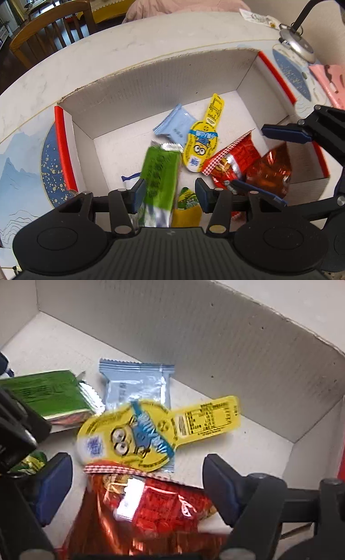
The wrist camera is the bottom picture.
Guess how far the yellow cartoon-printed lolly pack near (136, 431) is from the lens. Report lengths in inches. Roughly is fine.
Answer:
9 in
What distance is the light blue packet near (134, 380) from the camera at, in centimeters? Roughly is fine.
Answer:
26 cm
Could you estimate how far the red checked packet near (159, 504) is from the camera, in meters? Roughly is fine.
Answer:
0.20 m
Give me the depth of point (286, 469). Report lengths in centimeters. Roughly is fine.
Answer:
27 cm
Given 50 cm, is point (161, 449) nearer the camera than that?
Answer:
yes
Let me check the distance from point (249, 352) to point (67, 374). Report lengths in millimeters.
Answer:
132 mm
